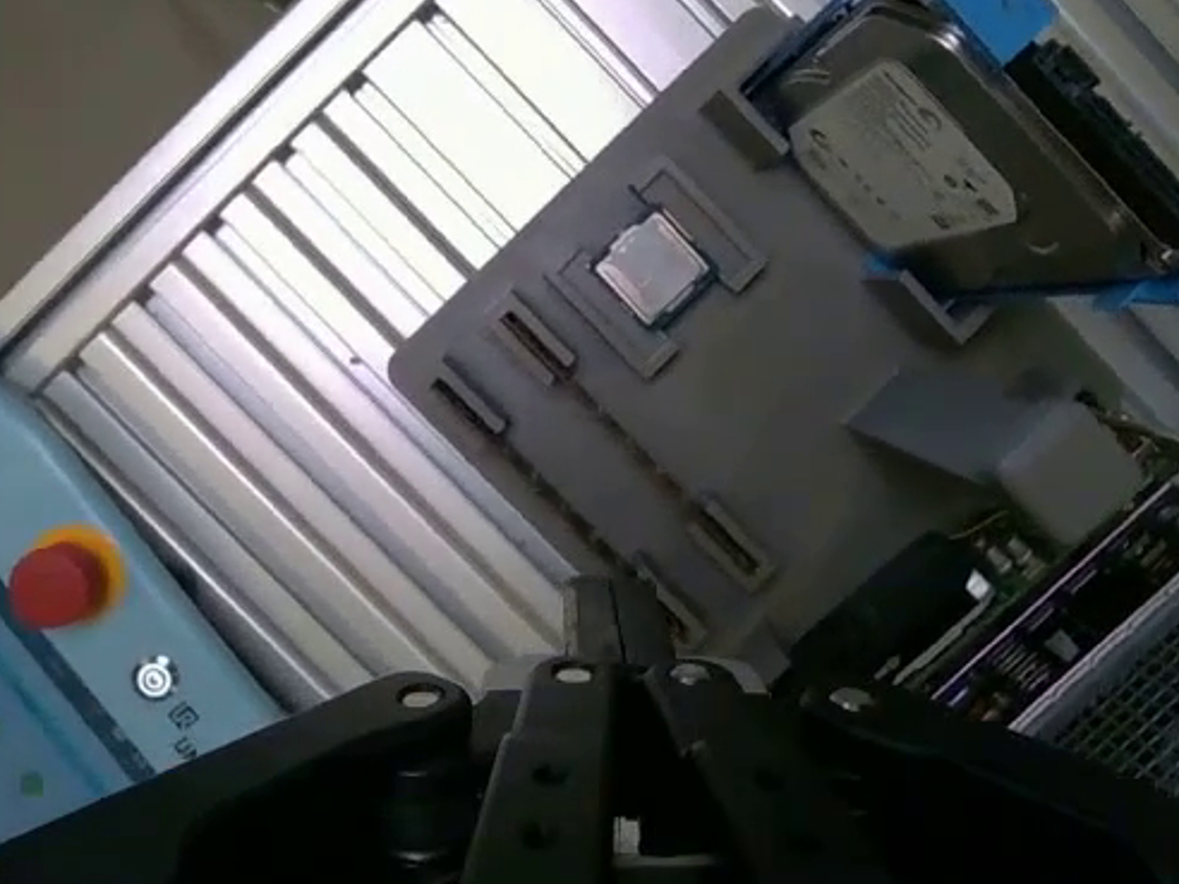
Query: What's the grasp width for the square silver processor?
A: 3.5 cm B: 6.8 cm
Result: A
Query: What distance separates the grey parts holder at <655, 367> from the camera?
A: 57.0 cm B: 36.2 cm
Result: B
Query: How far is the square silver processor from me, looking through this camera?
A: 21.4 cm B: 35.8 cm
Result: B
